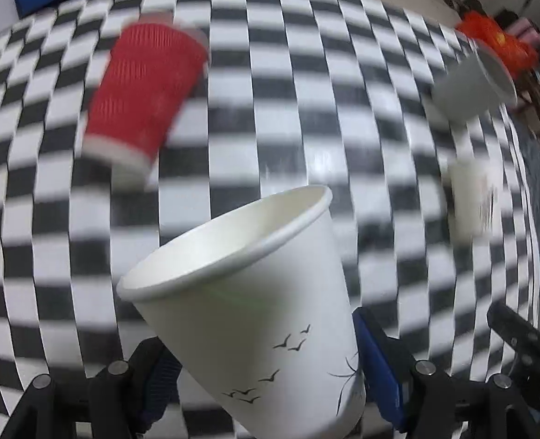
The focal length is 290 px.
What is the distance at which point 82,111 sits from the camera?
0.708ft

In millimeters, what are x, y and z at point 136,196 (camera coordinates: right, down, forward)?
(-110, -20, 216)

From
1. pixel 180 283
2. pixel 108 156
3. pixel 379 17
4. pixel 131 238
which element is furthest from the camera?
pixel 379 17

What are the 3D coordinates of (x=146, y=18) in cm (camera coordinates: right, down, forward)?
(-9.3, -15.3, 16.1)

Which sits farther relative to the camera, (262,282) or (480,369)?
(480,369)

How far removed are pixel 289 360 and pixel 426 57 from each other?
1.475 feet

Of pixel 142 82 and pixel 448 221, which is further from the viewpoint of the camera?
pixel 448 221

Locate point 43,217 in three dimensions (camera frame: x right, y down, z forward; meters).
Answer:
(-0.201, -0.005, 0.194)

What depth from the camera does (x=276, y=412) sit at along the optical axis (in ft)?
0.246

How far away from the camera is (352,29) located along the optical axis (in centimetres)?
30.4

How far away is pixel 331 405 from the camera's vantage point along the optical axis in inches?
3.13

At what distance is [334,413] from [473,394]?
0.049 meters

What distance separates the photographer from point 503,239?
0.307m

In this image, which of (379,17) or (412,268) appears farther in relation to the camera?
(379,17)

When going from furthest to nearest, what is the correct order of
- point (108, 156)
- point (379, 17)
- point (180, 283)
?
point (379, 17) → point (108, 156) → point (180, 283)

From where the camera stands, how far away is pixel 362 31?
0.307m

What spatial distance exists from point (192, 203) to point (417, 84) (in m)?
0.318

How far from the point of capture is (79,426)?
0.164 m

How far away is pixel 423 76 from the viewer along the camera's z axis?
31.9 cm

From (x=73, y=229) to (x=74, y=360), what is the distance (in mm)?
114

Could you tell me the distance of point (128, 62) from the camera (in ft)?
0.528

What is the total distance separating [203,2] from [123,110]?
0.213 metres

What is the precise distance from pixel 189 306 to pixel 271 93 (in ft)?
0.798
